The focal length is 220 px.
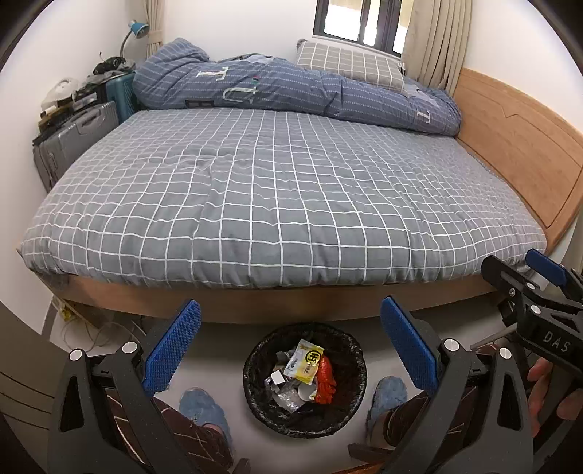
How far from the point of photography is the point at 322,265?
14.01 inches

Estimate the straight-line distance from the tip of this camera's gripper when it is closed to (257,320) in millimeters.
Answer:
404

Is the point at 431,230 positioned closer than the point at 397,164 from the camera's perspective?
Yes

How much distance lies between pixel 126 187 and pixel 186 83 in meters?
0.770

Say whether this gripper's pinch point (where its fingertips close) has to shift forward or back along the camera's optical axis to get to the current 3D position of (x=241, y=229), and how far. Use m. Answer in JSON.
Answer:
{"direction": "forward", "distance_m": 0.219}

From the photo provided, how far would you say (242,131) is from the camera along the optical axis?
2.221 ft

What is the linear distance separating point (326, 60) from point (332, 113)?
0.387 meters

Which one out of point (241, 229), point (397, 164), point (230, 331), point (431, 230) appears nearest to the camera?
point (241, 229)

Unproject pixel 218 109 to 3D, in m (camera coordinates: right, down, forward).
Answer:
(-0.330, -0.600, 0.877)

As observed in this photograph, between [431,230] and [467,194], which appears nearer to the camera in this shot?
[431,230]

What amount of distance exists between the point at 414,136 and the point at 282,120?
748mm

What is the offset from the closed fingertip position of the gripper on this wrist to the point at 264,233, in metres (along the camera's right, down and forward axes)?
(-0.039, -0.045, 0.223)

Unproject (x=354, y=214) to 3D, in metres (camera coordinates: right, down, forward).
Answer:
(0.119, -0.047, 0.398)

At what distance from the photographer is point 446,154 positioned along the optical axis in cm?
88.6

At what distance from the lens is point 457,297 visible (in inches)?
22.41

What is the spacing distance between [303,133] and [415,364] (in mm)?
776

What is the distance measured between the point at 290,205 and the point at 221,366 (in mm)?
582

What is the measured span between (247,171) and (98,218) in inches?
13.27

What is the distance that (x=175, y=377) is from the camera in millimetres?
579

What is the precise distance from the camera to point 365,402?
1.905 feet

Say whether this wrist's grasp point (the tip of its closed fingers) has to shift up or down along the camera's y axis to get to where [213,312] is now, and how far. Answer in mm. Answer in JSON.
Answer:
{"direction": "down", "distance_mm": 125}

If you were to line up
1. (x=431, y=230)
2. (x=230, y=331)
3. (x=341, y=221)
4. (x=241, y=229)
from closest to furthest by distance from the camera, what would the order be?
(x=241, y=229), (x=341, y=221), (x=431, y=230), (x=230, y=331)

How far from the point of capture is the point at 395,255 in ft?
1.199

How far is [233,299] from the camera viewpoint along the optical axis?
0.417 meters

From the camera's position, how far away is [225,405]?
547 mm

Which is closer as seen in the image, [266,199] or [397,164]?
[266,199]

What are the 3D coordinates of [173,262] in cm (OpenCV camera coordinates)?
(-18.3, 3.6, 32.2)
